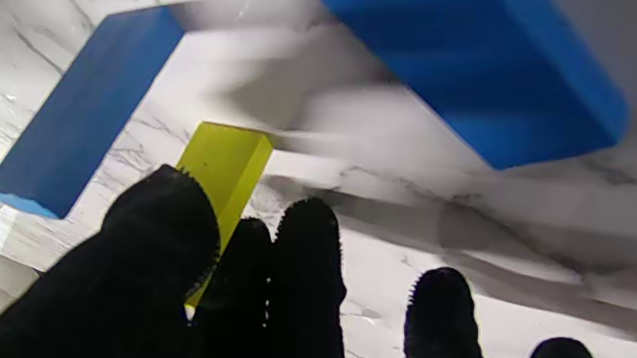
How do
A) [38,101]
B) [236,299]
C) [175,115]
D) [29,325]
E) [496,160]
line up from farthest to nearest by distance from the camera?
[38,101], [175,115], [236,299], [496,160], [29,325]

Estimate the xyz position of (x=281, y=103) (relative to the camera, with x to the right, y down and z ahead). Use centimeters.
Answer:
(-0.8, -1.6, 10.9)

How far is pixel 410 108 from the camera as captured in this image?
9.4 centimetres

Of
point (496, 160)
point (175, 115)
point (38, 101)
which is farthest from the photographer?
point (38, 101)

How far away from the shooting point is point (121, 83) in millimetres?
93

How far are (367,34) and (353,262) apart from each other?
11.0 cm

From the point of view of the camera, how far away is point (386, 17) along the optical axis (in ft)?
0.23

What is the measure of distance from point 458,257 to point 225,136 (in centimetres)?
6.7

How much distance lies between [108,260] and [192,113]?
64mm

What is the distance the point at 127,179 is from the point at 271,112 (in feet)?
0.36

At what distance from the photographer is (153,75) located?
0.10 metres

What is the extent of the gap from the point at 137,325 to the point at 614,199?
0.268 feet

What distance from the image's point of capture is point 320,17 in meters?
0.08

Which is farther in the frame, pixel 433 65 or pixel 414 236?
pixel 414 236

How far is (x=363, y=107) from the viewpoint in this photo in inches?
3.90

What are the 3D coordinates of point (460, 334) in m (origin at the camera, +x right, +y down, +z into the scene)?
(0.036, 0.039, 0.127)

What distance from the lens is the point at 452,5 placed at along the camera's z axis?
65 mm

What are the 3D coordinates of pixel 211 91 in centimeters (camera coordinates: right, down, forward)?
(-2.4, -1.9, 11.6)

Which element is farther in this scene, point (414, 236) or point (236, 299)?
point (414, 236)

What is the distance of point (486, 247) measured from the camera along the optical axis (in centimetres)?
12.6

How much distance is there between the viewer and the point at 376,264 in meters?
0.17

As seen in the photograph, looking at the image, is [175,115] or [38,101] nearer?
[175,115]

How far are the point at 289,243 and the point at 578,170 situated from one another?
0.06 m
